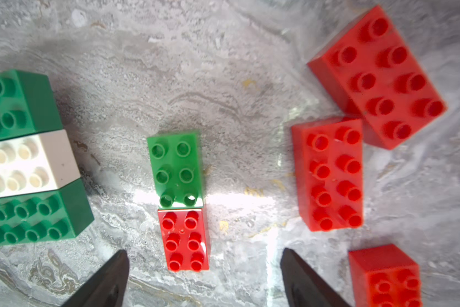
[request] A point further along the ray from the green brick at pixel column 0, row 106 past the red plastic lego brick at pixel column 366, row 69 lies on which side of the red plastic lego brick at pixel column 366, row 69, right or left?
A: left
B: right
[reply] B: right
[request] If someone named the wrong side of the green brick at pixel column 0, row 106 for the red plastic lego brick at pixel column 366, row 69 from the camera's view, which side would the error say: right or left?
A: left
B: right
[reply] A: left
